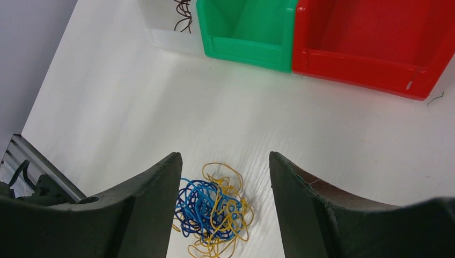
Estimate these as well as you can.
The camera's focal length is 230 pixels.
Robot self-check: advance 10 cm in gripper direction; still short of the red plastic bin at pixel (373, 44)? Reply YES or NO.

YES

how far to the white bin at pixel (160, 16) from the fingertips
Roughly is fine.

30 cm

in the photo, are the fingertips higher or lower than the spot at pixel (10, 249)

Higher

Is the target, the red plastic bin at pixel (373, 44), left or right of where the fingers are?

Right

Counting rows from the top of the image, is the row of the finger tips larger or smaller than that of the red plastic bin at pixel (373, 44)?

Larger

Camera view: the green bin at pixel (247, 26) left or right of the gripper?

Right

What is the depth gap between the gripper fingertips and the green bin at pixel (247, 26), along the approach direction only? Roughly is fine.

23 cm

